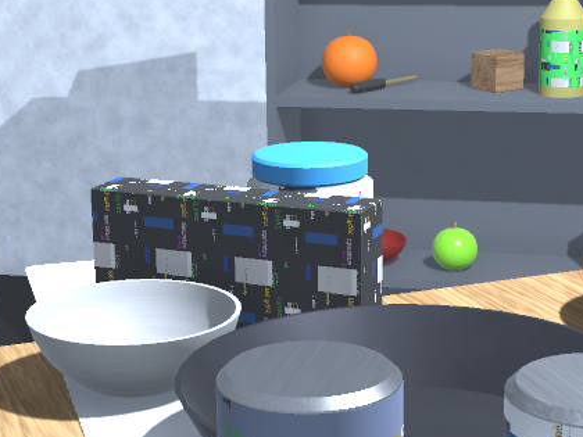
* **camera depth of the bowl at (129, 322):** 95.0 centimeters.
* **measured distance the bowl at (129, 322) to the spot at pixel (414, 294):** 22.1 centimeters.
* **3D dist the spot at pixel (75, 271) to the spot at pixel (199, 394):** 36.4 centimeters.
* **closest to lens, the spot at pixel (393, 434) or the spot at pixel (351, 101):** The spot at pixel (393, 434).
